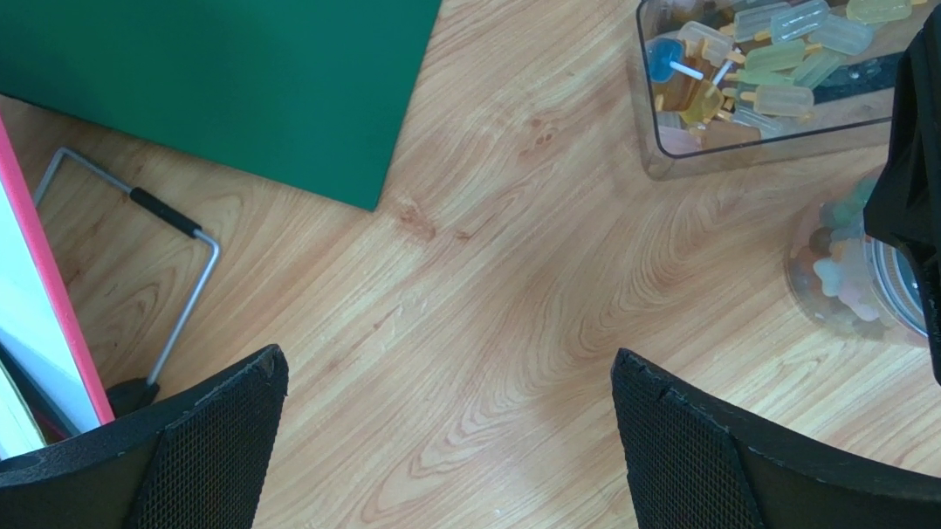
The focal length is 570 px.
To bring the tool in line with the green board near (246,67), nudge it left.
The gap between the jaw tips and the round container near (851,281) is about 8.2 in.
